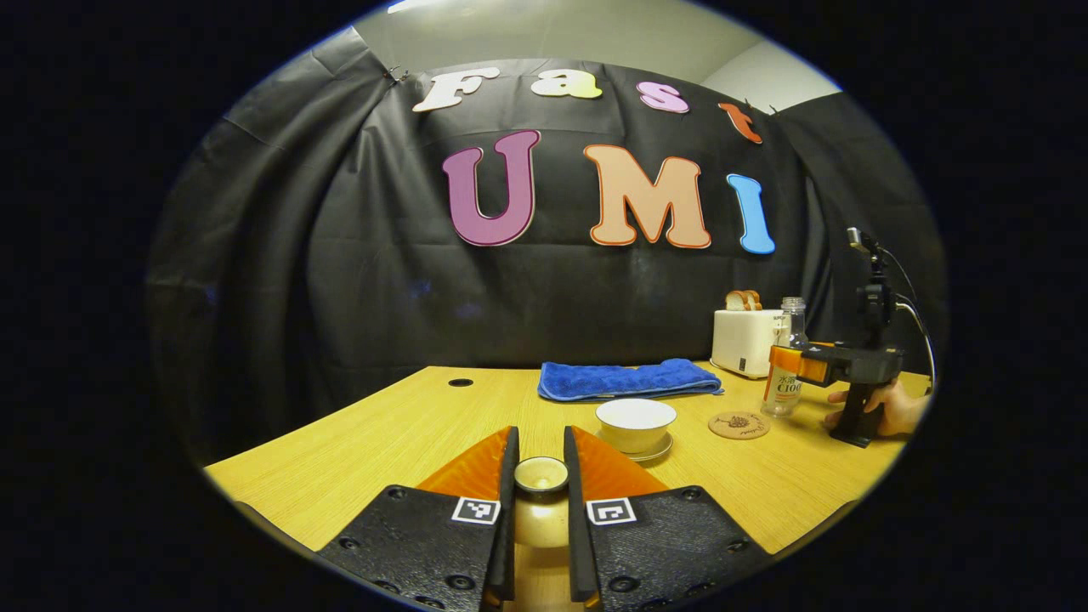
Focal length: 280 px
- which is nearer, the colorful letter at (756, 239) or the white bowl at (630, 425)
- Looks like the white bowl.
